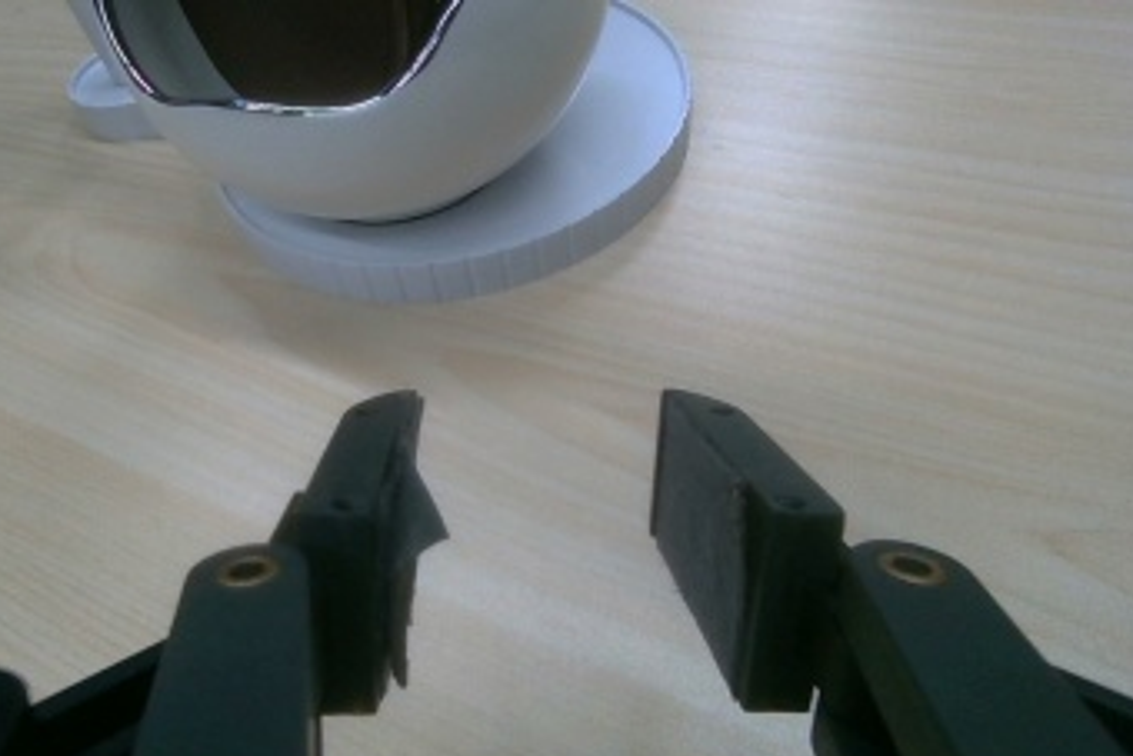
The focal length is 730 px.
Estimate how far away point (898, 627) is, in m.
0.061
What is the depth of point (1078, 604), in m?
0.142
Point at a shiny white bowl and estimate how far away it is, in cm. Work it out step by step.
Position in the image: (378, 158)
Opposite edges: (141, 109), (564, 109)
Apparent span = 564 - 141 = 423 px
Physical span: about 10.7 cm
Depth = focal length * physical span / apparent span = 730 * 10.7 / 423 = 18.5 cm
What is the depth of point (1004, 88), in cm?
23.3
